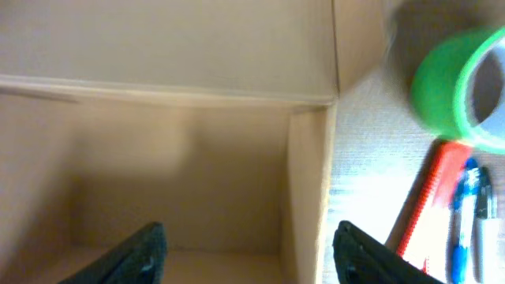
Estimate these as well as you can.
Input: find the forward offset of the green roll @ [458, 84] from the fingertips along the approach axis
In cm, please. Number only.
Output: 10.0
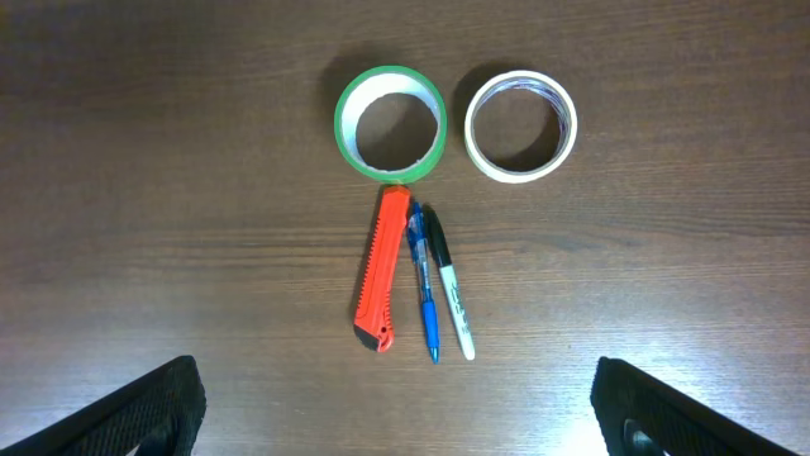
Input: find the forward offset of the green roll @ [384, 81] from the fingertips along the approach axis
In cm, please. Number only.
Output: 29.0
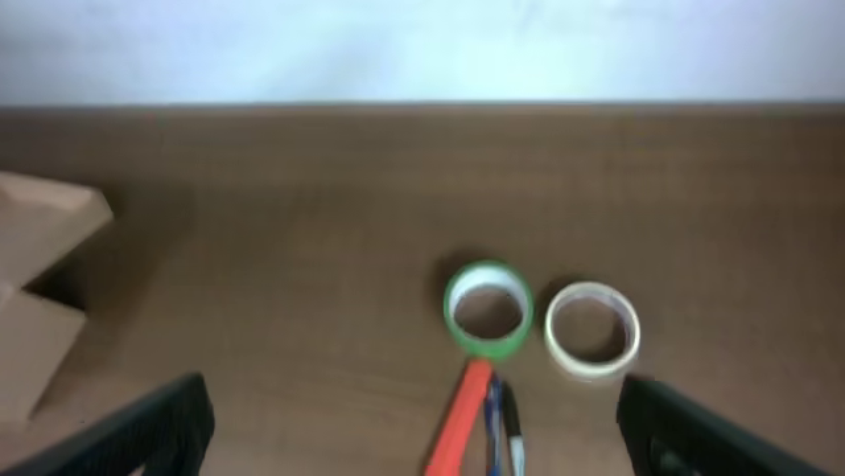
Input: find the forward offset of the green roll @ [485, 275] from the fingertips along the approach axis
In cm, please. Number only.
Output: 33.7
